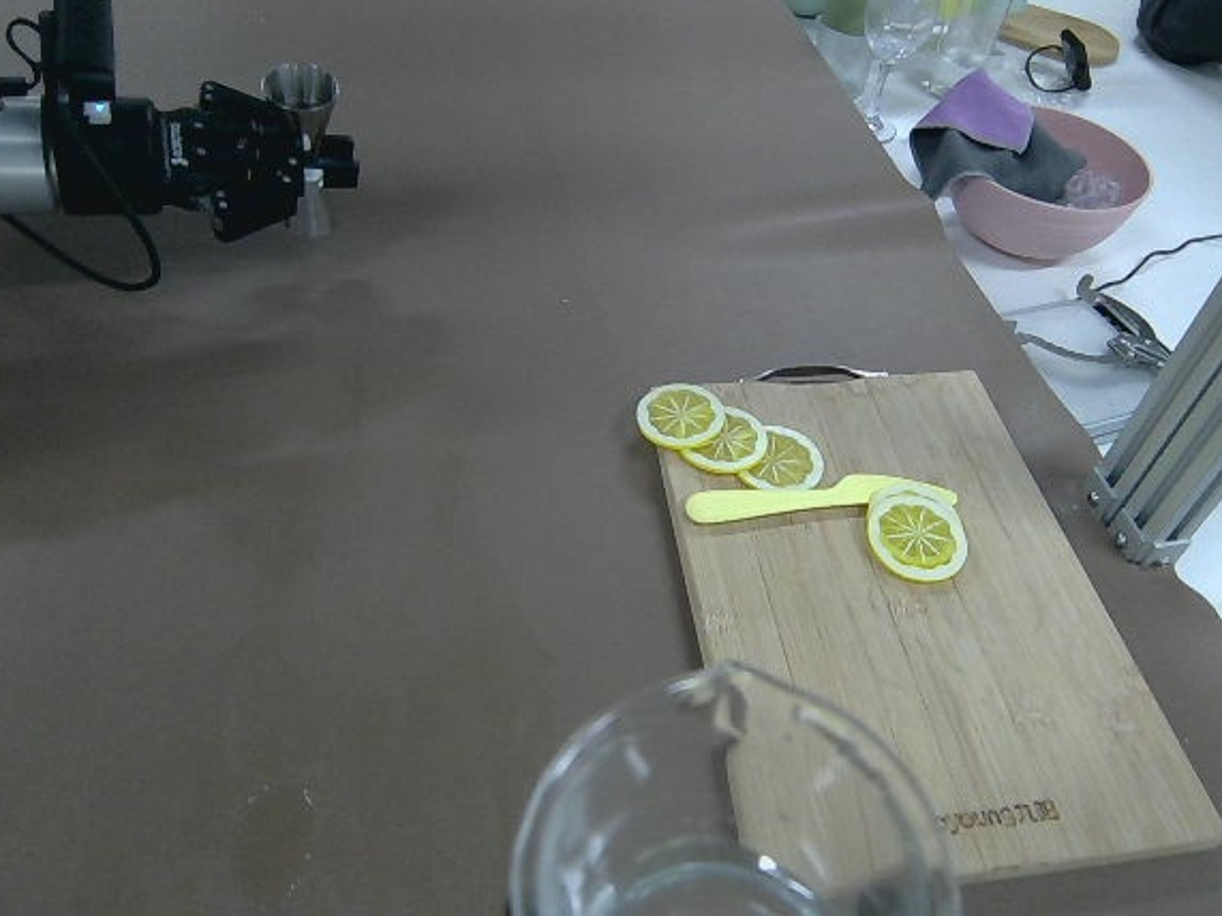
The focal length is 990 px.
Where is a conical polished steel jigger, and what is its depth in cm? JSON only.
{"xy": [304, 90], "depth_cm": 71.1}
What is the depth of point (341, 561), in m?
0.571
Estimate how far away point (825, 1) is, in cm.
116.8
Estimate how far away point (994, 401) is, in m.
0.706
